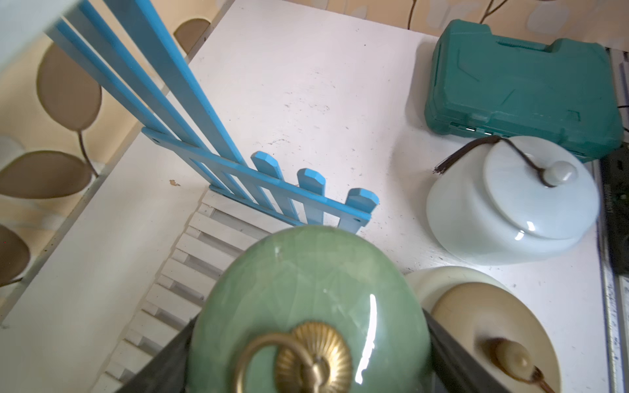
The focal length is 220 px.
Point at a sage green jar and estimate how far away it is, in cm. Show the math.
Pixel: (313, 273)
Edges: (202, 309), (421, 309)
Size in the image = 421 - 202 = 219 px
Physical size ≈ 7.0 cm
Depth = focal length · physical size / size in the image = 220 · 7.0 / 219 = 7.0 cm
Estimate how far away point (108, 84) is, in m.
0.15
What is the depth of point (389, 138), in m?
0.35
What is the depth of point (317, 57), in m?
0.42
